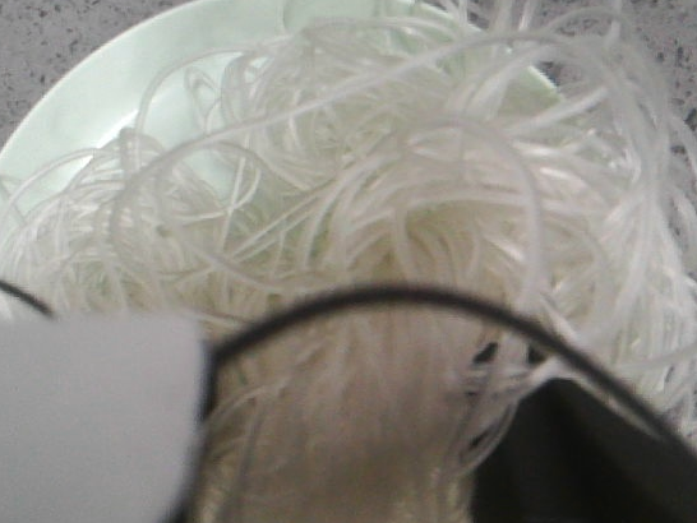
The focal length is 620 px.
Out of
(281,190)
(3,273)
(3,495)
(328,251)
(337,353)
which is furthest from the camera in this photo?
(3,273)

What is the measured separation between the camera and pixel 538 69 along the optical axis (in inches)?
6.76

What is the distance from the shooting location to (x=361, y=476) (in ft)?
0.358

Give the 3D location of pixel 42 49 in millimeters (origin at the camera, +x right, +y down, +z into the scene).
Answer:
(-101, -70, 204)

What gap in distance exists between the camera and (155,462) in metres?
0.069

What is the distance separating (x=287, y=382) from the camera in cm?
11.4

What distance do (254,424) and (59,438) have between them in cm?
4.8

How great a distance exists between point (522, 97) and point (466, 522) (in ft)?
0.351

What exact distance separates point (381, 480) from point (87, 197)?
0.124m

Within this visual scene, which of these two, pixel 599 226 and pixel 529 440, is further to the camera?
pixel 599 226

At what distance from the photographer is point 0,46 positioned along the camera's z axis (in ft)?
0.679

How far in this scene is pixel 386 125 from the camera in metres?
0.157

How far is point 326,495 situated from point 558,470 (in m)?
0.044

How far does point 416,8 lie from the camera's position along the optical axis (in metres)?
0.166

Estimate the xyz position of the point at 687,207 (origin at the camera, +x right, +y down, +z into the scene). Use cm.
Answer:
(8.5, -1.4, 15.9)

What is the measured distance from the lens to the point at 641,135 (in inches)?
5.51

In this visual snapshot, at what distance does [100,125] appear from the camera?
0.187 metres

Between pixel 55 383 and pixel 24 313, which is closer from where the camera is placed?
pixel 55 383

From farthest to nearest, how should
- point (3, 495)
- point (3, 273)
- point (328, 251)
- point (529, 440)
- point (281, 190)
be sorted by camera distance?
point (3, 273)
point (281, 190)
point (328, 251)
point (529, 440)
point (3, 495)

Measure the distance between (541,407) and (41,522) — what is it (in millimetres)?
66

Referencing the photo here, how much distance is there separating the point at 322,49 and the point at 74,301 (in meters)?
0.098

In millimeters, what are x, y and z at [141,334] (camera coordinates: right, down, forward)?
(-27, 10, 83)

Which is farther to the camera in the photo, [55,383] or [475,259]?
[475,259]
